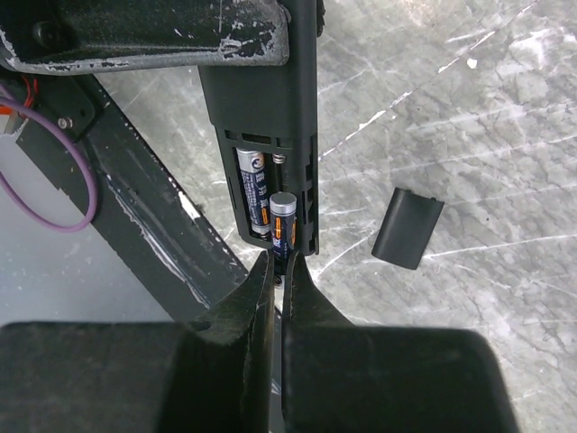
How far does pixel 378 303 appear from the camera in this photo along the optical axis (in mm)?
326

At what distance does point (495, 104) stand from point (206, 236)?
0.269 meters

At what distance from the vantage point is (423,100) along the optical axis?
25.8cm

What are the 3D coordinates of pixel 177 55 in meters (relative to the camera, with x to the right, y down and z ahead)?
(-0.033, -0.044, 0.098)

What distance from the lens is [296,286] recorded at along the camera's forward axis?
101 mm

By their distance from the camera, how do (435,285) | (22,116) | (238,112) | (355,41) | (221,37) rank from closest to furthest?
(221,37) → (238,112) → (355,41) → (435,285) → (22,116)

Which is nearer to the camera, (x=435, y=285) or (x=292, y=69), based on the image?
(x=292, y=69)

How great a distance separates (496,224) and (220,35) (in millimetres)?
258

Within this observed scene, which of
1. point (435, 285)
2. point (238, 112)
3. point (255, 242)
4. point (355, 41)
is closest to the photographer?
point (238, 112)

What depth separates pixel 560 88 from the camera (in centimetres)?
23.3

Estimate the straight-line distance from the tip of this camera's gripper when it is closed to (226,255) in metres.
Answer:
0.214

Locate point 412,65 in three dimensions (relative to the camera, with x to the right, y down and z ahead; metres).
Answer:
(0.084, -0.106, 0.252)

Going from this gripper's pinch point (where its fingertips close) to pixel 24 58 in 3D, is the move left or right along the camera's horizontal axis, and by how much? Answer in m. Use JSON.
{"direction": "left", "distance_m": 0.073}

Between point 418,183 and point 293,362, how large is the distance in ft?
0.882

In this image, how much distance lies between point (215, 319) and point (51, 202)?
0.401 m

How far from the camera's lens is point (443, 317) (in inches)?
12.34

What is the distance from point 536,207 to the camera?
262 mm

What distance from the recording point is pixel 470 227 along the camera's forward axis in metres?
0.280

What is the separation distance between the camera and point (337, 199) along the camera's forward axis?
30.2 cm

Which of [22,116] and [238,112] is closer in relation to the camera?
[238,112]

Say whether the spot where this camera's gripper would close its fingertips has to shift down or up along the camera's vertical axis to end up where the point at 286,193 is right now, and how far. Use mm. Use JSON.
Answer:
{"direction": "up", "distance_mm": 26}

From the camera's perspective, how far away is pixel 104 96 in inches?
12.92

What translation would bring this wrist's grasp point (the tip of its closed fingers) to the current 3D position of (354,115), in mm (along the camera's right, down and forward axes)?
(52, -95, 125)

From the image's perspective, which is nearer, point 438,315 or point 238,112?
point 238,112

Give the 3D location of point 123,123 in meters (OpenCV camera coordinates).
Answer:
(-0.162, -0.086, 0.333)

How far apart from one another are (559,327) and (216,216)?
1.019ft

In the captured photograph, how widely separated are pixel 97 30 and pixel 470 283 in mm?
303
